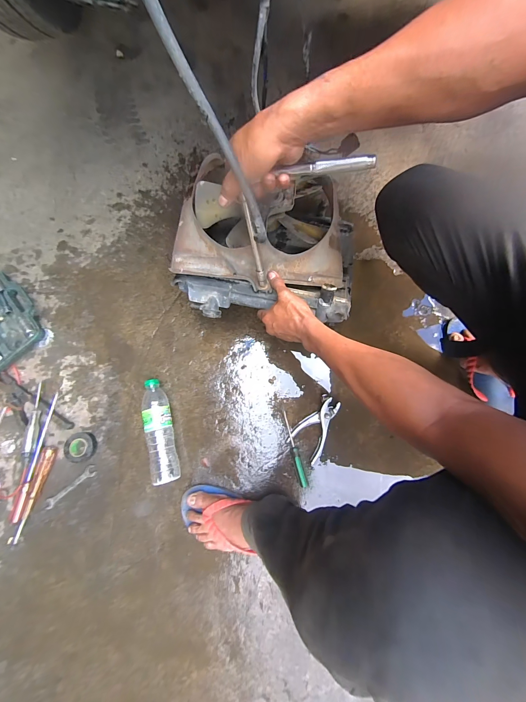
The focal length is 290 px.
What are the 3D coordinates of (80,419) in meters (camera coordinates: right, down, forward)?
(-0.426, 0.156, 0.677)

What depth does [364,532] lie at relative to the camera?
20.4cm

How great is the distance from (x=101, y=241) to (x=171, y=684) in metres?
0.989

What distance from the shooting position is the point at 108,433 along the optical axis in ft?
2.198

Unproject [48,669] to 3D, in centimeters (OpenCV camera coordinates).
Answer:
(-41.5, 61.4, 58.4)

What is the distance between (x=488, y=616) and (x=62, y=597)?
0.769 meters

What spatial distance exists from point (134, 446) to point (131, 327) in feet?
0.923

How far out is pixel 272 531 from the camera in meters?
0.397

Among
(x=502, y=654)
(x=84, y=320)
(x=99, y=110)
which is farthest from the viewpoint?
(x=99, y=110)

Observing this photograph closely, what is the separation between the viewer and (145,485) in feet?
2.105

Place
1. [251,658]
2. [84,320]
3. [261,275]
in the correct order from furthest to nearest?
1. [84,320]
2. [251,658]
3. [261,275]

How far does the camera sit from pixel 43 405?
0.675 meters

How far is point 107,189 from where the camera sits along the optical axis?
0.789 m

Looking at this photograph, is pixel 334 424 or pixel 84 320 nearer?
pixel 334 424

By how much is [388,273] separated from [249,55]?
826 millimetres

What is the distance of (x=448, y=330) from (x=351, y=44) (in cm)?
103.1

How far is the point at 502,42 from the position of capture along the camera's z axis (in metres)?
0.211

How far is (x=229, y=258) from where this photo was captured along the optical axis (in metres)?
0.518

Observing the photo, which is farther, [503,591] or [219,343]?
[219,343]

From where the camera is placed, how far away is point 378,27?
36.23 inches

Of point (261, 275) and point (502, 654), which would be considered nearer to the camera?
point (502, 654)

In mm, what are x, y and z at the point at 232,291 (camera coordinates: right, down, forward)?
(-57, -116, 538)

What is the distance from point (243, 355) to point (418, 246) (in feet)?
1.386
